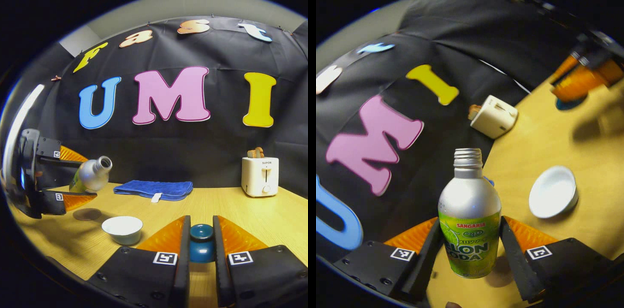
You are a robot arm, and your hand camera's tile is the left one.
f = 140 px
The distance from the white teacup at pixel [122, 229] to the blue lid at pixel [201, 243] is 7 inches.
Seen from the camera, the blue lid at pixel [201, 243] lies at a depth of 3 inches.
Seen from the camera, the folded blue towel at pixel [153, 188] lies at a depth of 23 inches.
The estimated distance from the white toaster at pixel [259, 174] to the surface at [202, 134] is 13 inches.
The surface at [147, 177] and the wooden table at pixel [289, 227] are 26 inches apart.
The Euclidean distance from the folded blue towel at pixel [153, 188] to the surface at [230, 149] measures 16 inches.
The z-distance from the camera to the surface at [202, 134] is 22 inches.
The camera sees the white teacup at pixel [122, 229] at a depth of 9 inches.
